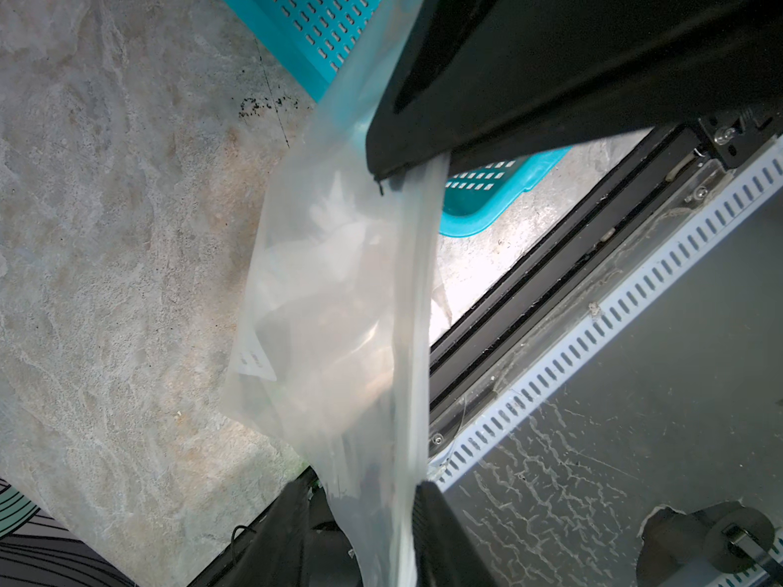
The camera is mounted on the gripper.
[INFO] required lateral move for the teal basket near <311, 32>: left
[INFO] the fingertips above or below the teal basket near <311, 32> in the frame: below
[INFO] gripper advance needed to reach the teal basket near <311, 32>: 0.31 m
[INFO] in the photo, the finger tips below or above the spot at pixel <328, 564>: above
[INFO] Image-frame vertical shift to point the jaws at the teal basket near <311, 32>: up
